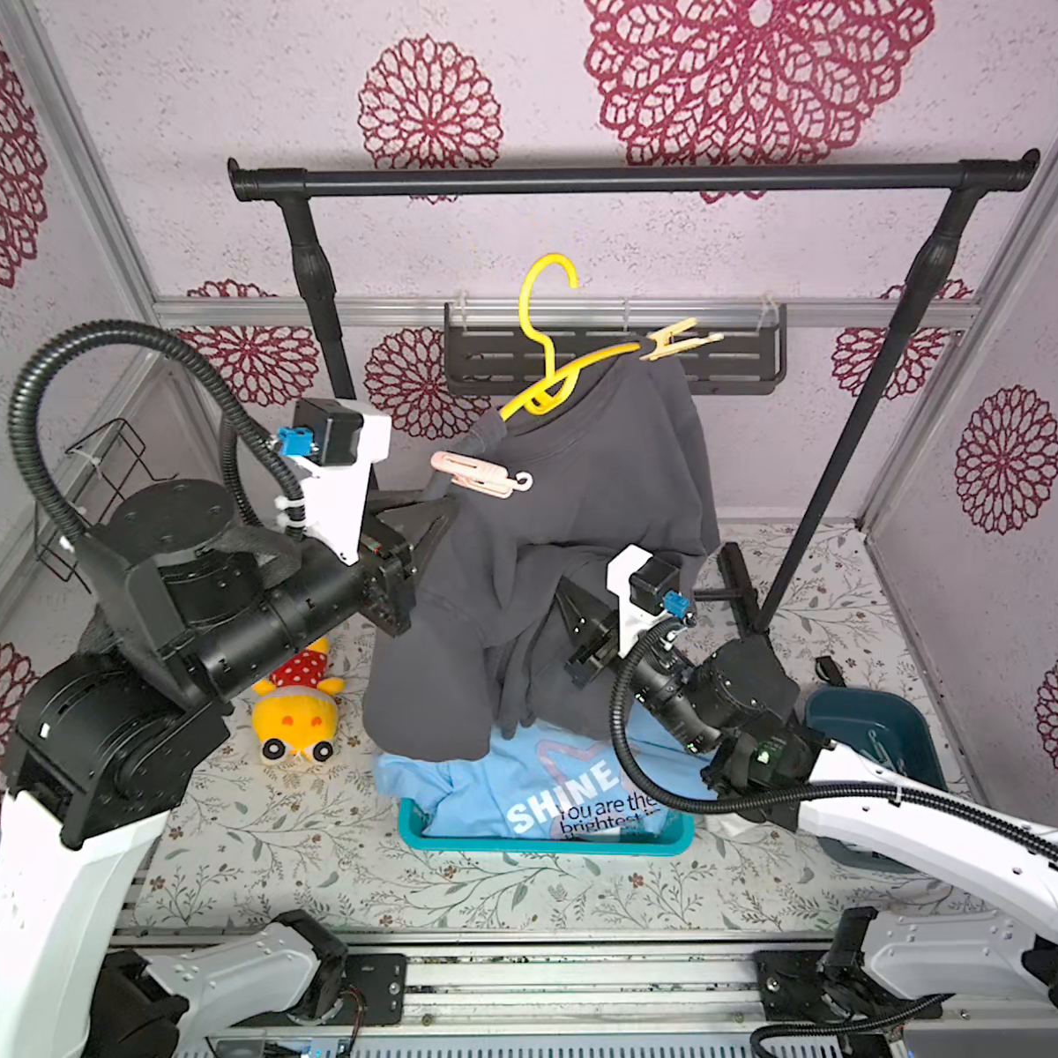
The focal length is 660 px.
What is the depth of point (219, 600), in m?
0.335
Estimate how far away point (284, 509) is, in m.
0.366
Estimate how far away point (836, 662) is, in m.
1.039
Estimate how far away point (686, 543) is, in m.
0.680
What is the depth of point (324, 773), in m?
0.926
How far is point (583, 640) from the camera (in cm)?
58.0
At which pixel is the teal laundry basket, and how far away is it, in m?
(675, 846), 0.763 m
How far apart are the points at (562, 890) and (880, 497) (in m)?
0.904
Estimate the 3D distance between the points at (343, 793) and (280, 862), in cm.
11.2
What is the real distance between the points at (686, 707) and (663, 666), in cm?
3.8
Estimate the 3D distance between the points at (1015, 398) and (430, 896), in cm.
104.1
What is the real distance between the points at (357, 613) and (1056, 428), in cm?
92.4
